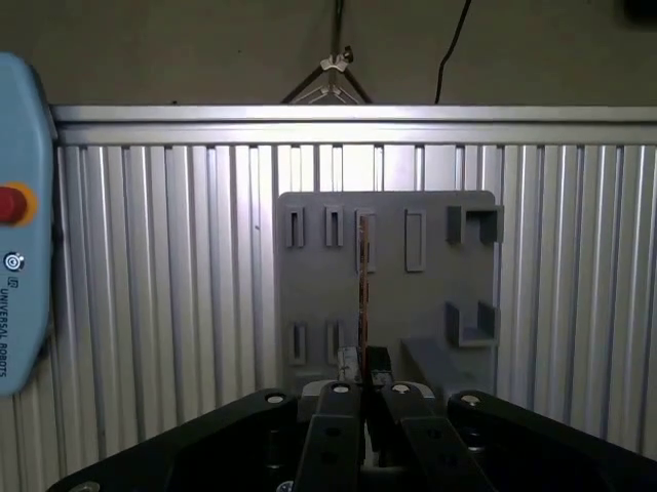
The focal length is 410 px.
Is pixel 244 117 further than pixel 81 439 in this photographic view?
No

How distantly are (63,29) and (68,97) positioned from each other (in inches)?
7.18

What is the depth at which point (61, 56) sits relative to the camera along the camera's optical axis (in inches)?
43.18

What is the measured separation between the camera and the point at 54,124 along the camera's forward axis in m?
0.38

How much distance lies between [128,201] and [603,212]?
462mm

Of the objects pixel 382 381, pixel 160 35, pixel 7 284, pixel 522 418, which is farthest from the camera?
pixel 160 35

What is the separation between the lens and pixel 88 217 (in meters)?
0.39

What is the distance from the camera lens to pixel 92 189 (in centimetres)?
37.9

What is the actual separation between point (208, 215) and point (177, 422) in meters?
0.21

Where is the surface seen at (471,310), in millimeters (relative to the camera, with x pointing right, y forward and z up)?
(138, 393, -58)

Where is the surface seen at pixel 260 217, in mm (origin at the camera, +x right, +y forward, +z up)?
(-66, 388, 31)

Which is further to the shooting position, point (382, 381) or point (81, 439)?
point (81, 439)

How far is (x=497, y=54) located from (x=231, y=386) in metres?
1.15

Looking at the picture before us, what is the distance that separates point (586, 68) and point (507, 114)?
40.27 inches

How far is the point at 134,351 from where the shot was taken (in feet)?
1.30

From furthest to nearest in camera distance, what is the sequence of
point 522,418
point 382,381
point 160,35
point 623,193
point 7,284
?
point 160,35, point 623,193, point 7,284, point 382,381, point 522,418

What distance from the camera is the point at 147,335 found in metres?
0.39

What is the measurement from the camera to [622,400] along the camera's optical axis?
41.4 centimetres

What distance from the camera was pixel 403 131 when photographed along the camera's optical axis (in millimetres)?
384

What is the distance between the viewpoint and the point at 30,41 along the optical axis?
3.587 ft

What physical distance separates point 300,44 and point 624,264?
3.218 feet

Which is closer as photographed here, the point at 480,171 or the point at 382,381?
the point at 382,381

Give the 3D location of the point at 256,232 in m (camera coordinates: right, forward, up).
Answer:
(-0.070, 0.389, 0.017)
